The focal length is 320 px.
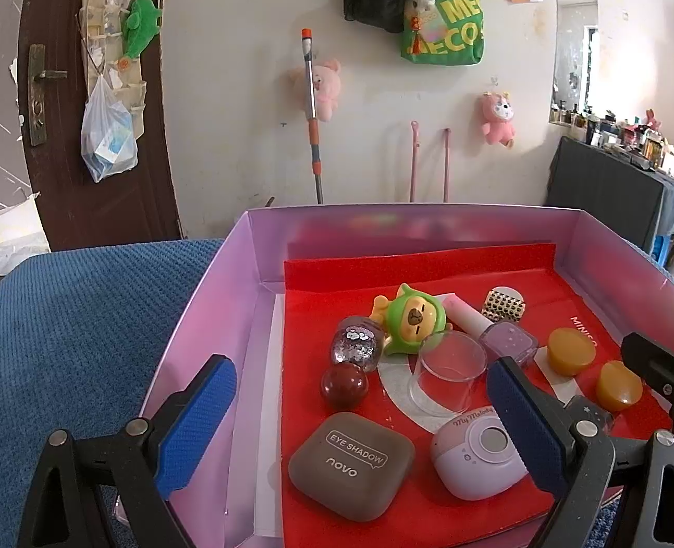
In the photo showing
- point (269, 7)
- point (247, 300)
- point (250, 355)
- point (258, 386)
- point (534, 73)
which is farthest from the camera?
point (534, 73)

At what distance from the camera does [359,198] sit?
1.363m

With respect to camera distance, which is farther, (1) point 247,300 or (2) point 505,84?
(2) point 505,84

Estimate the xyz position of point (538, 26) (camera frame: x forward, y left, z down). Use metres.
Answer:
(0.908, -0.879, -1.115)

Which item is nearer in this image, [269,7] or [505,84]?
[269,7]

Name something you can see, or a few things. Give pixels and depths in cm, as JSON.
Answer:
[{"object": "box", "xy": [206, 322], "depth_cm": 15.7}]

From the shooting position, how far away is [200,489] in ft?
0.355

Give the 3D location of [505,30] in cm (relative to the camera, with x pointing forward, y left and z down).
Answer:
(94.0, -69.7, -104.2)

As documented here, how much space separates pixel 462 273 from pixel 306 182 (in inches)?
45.46

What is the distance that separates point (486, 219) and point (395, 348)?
13.8cm

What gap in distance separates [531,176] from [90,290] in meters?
1.661

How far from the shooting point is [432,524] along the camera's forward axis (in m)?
0.109

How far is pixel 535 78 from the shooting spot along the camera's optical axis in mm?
1053

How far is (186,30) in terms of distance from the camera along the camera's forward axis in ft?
3.016

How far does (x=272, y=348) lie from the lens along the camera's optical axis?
0.693 feet

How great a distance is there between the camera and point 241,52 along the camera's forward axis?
1.007 metres

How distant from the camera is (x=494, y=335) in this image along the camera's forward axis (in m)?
0.187

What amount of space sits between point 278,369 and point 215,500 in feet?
0.312
